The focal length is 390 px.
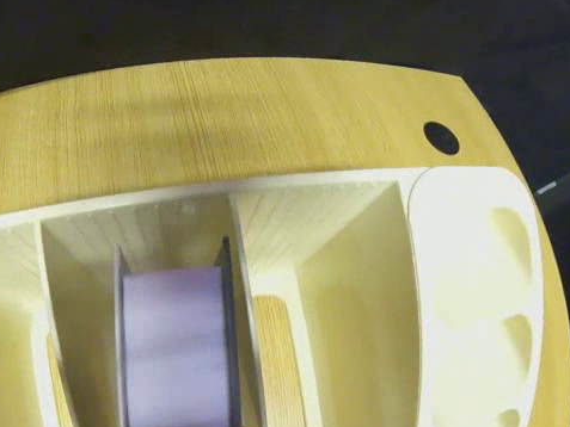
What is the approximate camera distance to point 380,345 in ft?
0.696

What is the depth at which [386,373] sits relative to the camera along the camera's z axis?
203 mm

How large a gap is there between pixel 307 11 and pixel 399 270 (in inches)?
13.05

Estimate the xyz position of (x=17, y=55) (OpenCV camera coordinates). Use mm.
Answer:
(-255, -209, 299)

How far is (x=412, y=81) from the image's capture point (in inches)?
19.66

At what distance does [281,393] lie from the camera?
0.952ft

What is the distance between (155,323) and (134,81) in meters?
0.345

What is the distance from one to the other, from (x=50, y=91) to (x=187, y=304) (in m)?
0.369

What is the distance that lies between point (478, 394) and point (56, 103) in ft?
1.559

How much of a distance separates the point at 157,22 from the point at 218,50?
9.0 centimetres

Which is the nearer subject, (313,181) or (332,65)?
(313,181)

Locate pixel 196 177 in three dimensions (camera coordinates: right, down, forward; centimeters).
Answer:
(-8.0, -3.9, 34.8)

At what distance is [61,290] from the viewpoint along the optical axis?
0.149 meters

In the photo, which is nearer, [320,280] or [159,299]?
[159,299]

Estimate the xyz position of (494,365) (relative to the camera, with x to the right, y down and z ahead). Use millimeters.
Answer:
(137, 92, 194)

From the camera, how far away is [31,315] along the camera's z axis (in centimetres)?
24.9

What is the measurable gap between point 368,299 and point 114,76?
36.6 centimetres

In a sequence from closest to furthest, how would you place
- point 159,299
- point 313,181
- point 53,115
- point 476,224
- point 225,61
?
point 159,299 → point 313,181 → point 476,224 → point 53,115 → point 225,61

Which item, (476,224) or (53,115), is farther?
(53,115)

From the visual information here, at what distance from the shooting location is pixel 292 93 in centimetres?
42.2

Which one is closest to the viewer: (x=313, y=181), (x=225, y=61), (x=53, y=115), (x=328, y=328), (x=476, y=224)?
(x=313, y=181)

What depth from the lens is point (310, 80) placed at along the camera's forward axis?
1.443ft

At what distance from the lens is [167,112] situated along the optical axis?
373 mm
